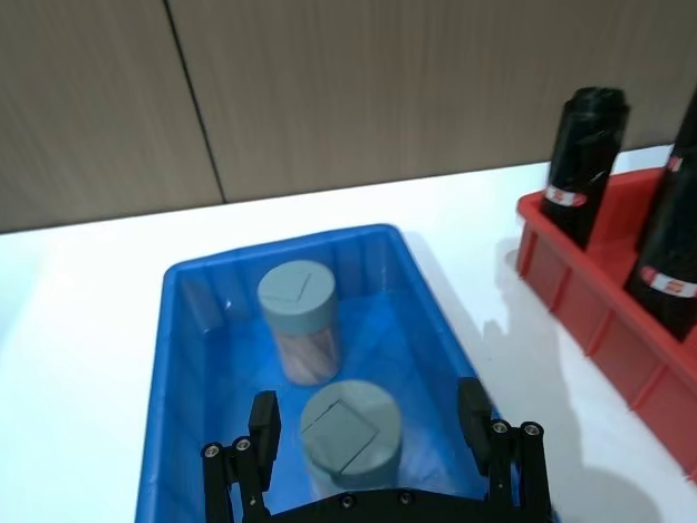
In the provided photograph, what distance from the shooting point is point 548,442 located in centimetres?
28.5

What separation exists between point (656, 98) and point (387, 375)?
48.3 centimetres

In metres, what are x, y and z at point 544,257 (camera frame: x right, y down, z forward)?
(0.160, -0.004, 0.357)

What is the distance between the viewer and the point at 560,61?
1.555ft

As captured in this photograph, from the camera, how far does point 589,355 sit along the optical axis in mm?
326

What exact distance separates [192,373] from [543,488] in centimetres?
23.1

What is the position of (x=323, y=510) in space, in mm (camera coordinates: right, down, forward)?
(-7, 72, 127)

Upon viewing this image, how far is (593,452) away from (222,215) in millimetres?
414

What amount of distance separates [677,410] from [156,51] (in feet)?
1.62

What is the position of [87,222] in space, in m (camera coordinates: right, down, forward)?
(-0.304, -0.046, 0.510)

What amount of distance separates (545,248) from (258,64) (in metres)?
0.32

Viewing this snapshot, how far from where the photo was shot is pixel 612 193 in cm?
38.1

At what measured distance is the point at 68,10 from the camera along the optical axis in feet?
1.24

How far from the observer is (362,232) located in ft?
1.13

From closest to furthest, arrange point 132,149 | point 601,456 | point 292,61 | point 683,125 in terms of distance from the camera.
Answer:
point 601,456
point 683,125
point 292,61
point 132,149

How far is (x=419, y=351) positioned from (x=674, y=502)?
168 millimetres

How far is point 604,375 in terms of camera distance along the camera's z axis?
31.7 centimetres

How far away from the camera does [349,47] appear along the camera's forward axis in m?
0.43

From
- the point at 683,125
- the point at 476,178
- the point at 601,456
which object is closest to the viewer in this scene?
the point at 601,456

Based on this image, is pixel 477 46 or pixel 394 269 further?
pixel 477 46

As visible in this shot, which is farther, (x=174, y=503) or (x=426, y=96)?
(x=426, y=96)

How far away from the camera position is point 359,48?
435mm

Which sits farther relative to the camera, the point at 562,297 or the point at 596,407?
the point at 562,297
